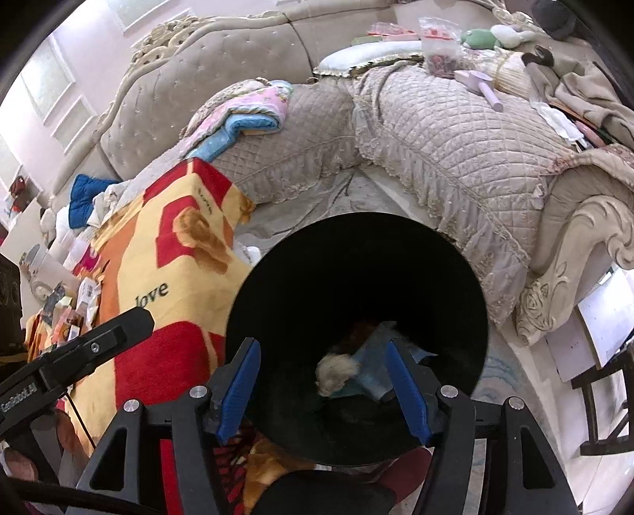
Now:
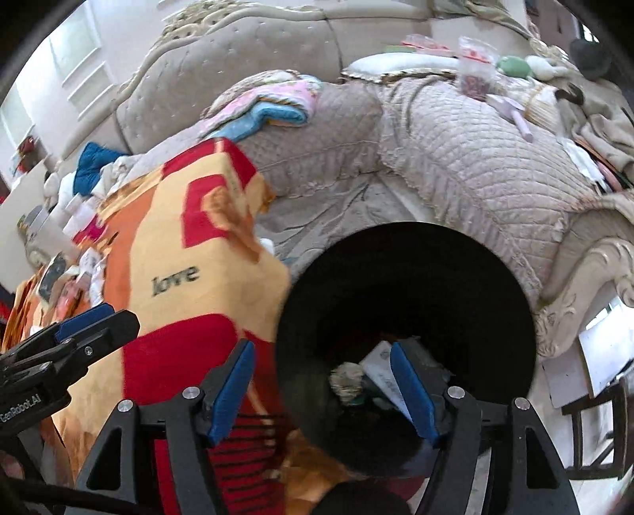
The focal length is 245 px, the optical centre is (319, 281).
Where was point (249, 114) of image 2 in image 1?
[224, 128]
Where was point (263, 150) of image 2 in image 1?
[243, 160]
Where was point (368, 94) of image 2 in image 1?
[338, 90]
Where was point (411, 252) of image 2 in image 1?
[354, 243]
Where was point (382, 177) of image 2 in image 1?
[364, 170]
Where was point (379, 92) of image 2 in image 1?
[349, 87]
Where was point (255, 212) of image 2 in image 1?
[235, 224]
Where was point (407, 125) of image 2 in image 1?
[378, 115]
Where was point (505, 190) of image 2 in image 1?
[477, 164]
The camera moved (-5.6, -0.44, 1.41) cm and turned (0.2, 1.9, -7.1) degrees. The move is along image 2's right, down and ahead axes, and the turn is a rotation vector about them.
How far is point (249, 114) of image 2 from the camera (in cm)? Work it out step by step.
In image 1: (224, 128)
Lens distortion: too large to triangulate
Estimated depth: about 73.5 cm
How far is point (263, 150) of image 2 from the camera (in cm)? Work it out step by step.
In image 1: (243, 160)
Lens distortion: too large to triangulate
Estimated depth: about 85.7 cm
